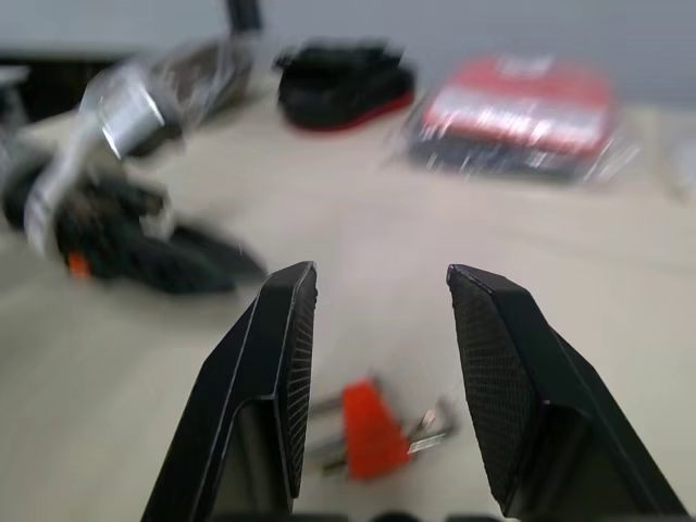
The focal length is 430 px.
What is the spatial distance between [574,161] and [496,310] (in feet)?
1.299

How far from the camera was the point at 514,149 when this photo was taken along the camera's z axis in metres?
0.412

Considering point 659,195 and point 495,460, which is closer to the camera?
point 495,460

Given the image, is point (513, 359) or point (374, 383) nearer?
point (513, 359)

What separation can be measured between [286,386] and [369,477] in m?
0.146

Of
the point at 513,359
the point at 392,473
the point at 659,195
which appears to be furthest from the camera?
the point at 659,195

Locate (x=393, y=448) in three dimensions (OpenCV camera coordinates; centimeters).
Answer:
(2.3, 8.6, 19.5)

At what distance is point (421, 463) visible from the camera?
18.9 cm

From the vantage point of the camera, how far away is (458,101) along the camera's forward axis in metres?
0.432

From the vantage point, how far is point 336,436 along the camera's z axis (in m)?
0.203

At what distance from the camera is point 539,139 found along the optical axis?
0.406 meters

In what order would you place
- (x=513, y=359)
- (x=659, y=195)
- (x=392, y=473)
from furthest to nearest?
(x=659, y=195)
(x=392, y=473)
(x=513, y=359)

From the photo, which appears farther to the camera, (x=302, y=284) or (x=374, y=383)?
(x=374, y=383)

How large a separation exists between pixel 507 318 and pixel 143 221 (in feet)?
0.822

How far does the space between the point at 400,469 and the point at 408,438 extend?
1.5 cm

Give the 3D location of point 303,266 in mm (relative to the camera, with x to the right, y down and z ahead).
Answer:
(-8, 2, 93)

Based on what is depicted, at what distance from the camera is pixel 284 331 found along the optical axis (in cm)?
6.9

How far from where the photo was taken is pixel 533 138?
0.406m

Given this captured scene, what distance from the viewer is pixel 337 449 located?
0.198 m

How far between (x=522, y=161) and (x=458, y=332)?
364mm

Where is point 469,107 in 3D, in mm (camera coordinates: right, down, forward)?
(125, -151, 423)

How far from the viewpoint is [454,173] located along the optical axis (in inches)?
16.42
